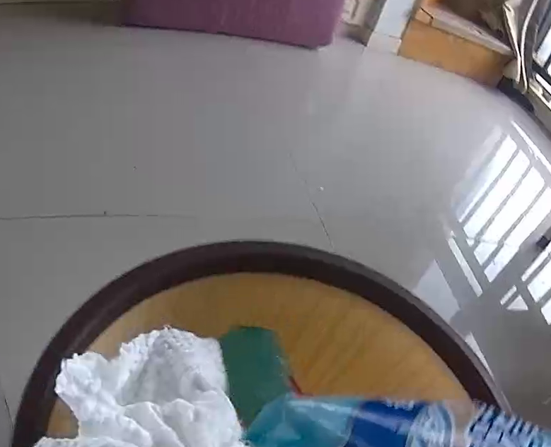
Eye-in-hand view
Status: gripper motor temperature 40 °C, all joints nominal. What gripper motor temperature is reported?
40 °C
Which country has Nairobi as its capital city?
Kenya
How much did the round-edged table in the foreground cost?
I can't tell its price from the photo.
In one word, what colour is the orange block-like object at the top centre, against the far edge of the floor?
Purple
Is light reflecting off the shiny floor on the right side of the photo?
Yes, bright reflections can be seen on the floor there.
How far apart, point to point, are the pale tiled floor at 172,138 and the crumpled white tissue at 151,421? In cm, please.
Approximately 115.8 cm.
